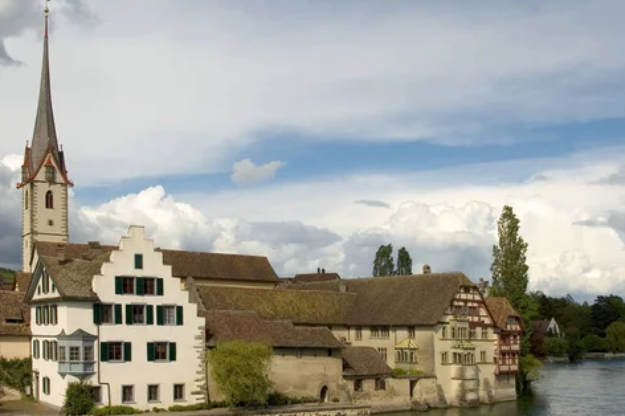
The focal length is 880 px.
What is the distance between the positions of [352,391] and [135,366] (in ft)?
49.6

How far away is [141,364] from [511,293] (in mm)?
39748

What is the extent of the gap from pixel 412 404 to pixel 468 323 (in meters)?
7.67

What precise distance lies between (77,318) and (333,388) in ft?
56.9

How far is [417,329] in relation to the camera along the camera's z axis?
6275 centimetres

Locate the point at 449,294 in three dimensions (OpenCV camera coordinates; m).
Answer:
(9.84, 6.24, 62.67)

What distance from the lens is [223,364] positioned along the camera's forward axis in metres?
49.2

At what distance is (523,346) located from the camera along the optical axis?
7387cm

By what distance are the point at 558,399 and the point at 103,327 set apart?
3713 cm

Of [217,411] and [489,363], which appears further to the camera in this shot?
[489,363]

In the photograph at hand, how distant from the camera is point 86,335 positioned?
47392 millimetres

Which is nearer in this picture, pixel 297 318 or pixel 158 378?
pixel 158 378

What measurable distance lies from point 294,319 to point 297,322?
28cm

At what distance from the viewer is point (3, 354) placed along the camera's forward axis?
53.6 metres

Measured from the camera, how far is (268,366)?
2033 inches

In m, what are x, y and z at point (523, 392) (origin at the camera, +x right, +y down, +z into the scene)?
(17.41, 15.23, 71.60)

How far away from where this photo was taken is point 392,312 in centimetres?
6496

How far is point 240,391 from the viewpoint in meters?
48.9

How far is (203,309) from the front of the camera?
185 ft

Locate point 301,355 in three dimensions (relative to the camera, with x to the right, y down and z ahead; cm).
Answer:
(-71, 933, 5522)

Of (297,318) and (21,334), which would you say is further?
(297,318)
